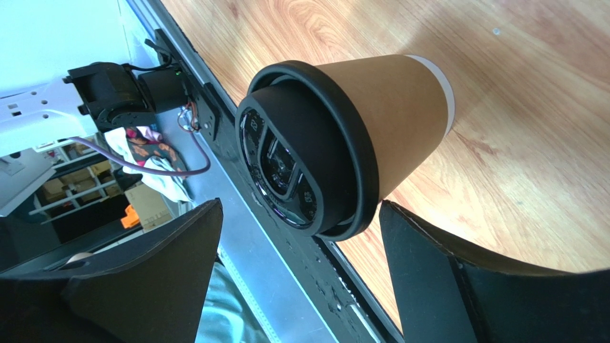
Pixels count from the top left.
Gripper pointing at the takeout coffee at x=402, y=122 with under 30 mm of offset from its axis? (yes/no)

No.

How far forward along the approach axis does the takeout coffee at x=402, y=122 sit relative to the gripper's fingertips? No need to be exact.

0.02 m.

